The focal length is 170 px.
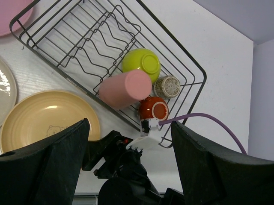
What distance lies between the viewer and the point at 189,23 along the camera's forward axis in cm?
61.8

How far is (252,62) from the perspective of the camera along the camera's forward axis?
2.599 ft

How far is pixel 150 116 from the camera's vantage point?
0.418 meters

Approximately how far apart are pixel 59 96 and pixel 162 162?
35.7cm

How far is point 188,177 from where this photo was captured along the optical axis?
0.101 meters

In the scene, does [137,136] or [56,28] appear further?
[137,136]

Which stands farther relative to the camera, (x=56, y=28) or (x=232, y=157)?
(x=56, y=28)

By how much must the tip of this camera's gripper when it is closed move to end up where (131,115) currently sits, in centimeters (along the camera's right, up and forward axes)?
(-0.9, -1.8, 32.9)

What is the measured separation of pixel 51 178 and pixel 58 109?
33.9cm

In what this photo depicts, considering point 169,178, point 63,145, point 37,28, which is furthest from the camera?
point 169,178

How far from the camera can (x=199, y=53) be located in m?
0.630

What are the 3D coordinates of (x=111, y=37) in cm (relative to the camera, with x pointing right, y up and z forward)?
(-6.9, 18.7, 46.9)

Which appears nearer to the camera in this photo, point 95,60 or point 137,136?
point 95,60

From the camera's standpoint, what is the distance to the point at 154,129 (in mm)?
329

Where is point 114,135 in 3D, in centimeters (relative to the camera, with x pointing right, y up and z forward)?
(-4.1, -6.0, 31.4)

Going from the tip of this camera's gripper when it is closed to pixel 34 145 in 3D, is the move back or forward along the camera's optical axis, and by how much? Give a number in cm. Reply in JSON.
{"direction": "back", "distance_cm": 6.1}

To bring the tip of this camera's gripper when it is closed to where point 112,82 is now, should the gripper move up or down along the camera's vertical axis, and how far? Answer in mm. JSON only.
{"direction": "up", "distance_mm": 63}

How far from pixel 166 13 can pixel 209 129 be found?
448 millimetres

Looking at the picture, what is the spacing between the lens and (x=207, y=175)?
7.4cm

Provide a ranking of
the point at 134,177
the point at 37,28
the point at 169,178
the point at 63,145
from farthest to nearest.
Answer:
the point at 169,178, the point at 37,28, the point at 134,177, the point at 63,145

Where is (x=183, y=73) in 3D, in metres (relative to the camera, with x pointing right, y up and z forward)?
(0.166, 0.105, 0.586)

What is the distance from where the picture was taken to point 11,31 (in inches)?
11.97

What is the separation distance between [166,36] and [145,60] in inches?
7.86

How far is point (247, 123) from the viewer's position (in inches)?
29.20

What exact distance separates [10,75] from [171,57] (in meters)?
0.450

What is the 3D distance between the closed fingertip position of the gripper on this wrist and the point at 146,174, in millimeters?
202

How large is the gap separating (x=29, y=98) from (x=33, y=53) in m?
0.111
